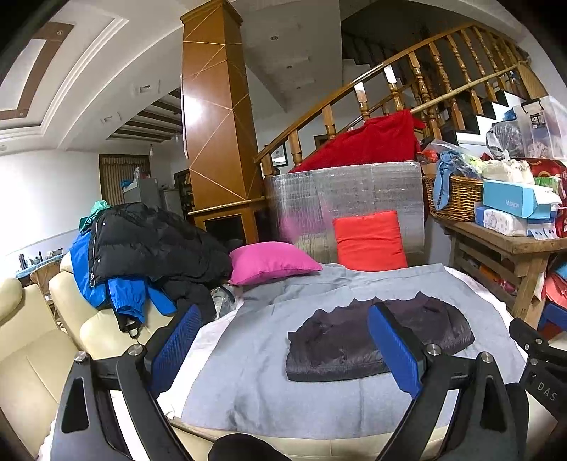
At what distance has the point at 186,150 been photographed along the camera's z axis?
1.233 meters

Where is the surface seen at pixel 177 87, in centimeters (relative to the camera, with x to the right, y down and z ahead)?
(-149.7, -221.8, 222.1)

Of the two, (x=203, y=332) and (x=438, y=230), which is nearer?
(x=203, y=332)

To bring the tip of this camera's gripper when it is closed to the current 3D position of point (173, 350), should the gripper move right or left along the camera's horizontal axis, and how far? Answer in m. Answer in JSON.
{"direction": "left", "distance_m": 0.052}

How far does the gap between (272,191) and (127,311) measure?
3.541ft

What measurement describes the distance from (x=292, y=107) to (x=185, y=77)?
132.04 inches

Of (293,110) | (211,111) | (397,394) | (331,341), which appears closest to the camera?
(397,394)

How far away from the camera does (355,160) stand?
3.952ft

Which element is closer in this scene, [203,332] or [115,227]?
[115,227]

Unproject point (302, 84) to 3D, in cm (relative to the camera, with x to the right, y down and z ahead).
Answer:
(38.0, -304.1, 333.4)

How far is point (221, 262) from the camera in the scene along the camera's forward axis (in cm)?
94.6

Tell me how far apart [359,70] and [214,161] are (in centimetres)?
359.1

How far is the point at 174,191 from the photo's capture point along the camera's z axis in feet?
15.611

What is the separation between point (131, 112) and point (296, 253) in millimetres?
3484

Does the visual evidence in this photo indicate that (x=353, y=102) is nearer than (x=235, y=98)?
No

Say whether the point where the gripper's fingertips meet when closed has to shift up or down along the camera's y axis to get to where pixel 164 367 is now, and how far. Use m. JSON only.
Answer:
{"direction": "down", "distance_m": 0.021}

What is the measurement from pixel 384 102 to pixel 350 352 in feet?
8.845

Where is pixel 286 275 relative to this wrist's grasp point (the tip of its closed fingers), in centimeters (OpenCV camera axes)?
(1.9, 10.9, 83.2)

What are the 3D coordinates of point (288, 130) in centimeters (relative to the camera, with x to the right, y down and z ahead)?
(3.8, -74.5, 129.6)

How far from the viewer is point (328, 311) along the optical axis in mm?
781

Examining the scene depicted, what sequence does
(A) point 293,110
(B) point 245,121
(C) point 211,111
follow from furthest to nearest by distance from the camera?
(A) point 293,110, (B) point 245,121, (C) point 211,111

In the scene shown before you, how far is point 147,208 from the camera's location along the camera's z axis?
2.580 feet

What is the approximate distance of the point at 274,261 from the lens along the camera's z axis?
92.5cm

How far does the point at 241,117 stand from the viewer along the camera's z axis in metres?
1.207

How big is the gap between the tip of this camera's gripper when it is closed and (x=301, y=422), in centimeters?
43.2

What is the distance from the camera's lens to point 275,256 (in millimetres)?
947

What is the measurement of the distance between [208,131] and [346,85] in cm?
95.7
